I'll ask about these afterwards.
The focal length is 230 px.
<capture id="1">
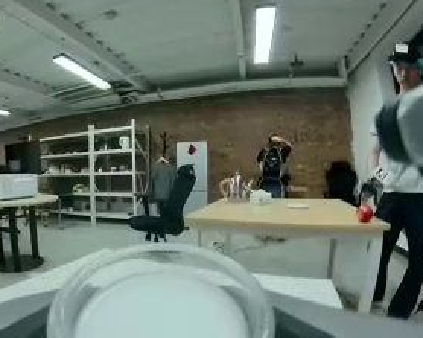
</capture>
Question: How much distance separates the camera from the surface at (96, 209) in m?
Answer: 3.86 m

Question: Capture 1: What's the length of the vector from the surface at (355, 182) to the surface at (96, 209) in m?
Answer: 4.33 m

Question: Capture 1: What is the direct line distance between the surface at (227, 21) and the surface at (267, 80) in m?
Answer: 1.26 m

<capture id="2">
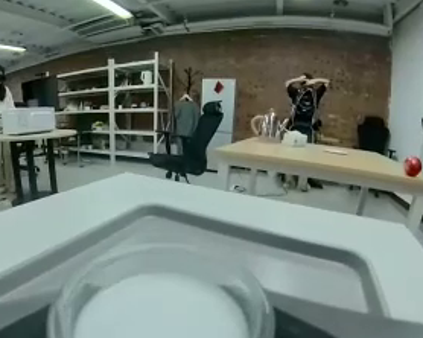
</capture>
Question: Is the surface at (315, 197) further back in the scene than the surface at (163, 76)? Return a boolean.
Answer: false

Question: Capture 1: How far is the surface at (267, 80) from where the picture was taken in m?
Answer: 3.37 m

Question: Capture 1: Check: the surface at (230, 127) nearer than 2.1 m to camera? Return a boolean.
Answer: false

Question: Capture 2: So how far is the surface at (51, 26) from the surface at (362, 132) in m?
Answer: 4.97 m

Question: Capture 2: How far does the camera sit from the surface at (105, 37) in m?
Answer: 3.52 m

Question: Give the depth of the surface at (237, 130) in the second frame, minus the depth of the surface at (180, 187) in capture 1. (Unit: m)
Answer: 1.34 m

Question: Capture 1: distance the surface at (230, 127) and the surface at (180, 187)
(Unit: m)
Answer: 1.83 m

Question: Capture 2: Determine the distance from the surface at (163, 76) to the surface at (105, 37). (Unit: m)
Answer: 1.37 m

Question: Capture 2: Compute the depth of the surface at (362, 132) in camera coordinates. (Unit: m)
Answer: 3.01 m

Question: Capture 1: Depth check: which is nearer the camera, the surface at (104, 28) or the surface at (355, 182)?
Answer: the surface at (104, 28)

